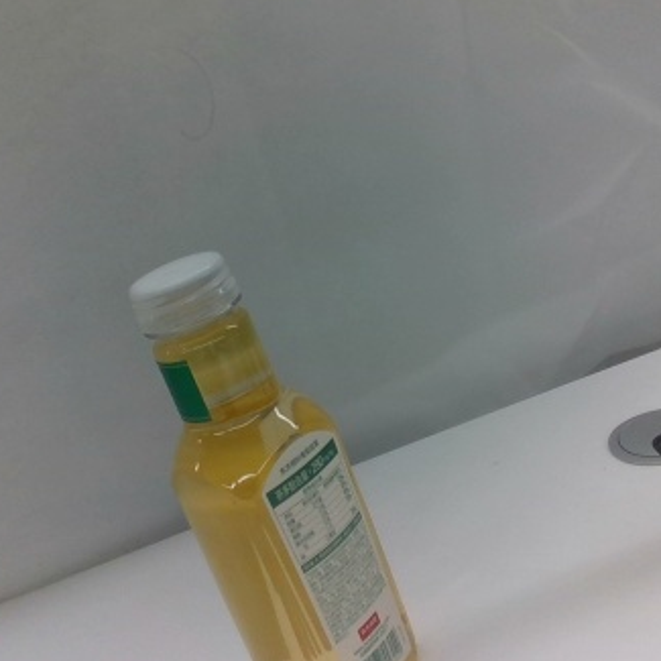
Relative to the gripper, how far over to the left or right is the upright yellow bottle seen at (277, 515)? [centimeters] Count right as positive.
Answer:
-2.4
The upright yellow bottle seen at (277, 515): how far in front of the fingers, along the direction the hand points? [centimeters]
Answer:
19.8
